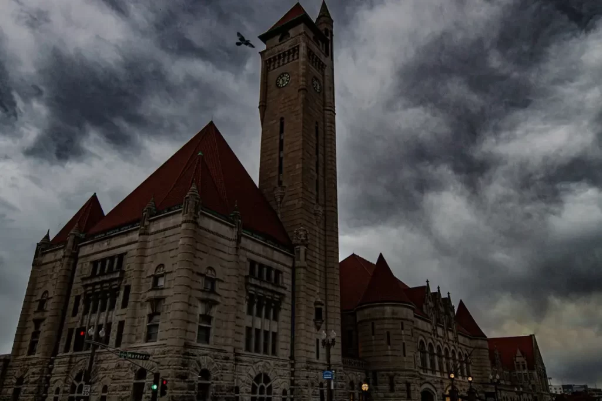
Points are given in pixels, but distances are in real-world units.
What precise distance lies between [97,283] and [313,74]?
3007cm

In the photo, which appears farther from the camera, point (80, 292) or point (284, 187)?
point (284, 187)

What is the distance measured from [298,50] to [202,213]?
26.0m

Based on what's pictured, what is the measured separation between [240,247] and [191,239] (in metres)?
5.01

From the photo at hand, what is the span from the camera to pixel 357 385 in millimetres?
44875

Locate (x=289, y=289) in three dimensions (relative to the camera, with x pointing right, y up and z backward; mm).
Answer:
(-934, -7235, -39750)

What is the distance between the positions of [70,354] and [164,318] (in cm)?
951

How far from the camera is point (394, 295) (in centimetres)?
4941

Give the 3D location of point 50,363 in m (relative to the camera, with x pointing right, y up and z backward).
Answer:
(-18.14, -11.78, -35.28)

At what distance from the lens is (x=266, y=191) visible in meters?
47.1

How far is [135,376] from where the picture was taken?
1166 inches

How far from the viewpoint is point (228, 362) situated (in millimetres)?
31688

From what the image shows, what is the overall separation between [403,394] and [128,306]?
1092 inches

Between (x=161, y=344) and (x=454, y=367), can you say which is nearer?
(x=161, y=344)

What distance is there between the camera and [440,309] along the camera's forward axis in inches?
2372

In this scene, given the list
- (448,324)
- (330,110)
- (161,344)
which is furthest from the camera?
(448,324)

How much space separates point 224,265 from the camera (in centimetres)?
3353

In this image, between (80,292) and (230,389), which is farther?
(80,292)

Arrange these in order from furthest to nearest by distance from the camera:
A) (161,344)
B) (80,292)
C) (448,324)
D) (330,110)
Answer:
(448,324) → (330,110) → (80,292) → (161,344)

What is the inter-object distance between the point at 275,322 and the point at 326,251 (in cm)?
1034

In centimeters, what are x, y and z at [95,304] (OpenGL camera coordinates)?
(-1476, -747, -3503)

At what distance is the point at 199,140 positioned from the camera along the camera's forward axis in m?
42.7

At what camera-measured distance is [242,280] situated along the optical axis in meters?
34.7
